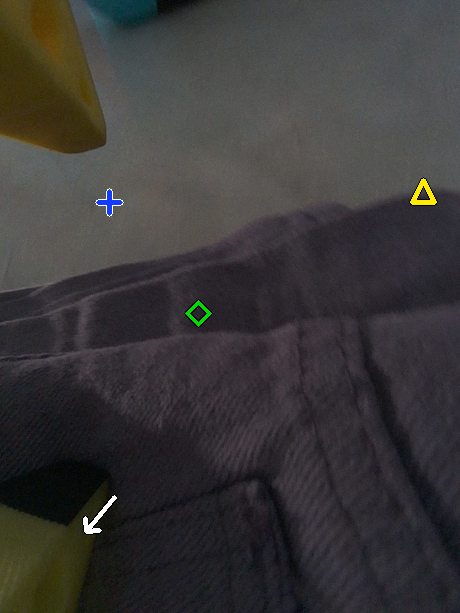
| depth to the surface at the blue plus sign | 17.8 centimeters |
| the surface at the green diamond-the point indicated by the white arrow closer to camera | The point indicated by the white arrow |
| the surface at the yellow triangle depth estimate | 13.0 centimeters |
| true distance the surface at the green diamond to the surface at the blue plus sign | 9.2 centimeters |
